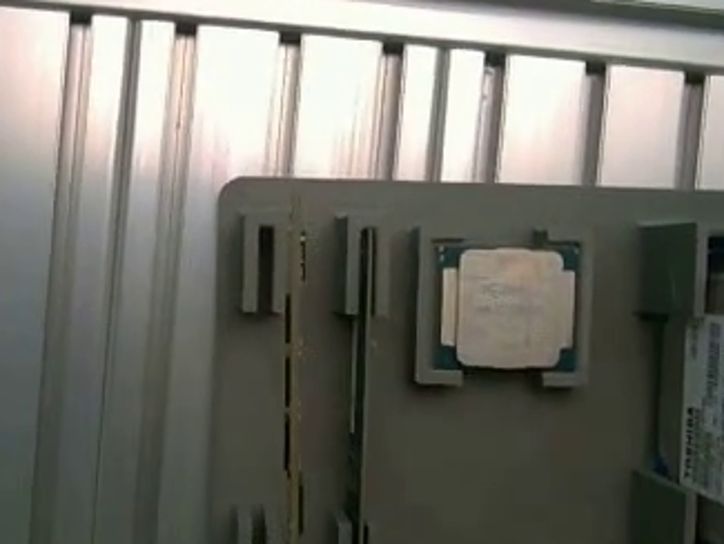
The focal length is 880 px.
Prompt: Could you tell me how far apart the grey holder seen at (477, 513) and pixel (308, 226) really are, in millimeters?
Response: roughly 128 mm

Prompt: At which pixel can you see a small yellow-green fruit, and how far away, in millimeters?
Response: There isn't a small yellow-green fruit in this view.

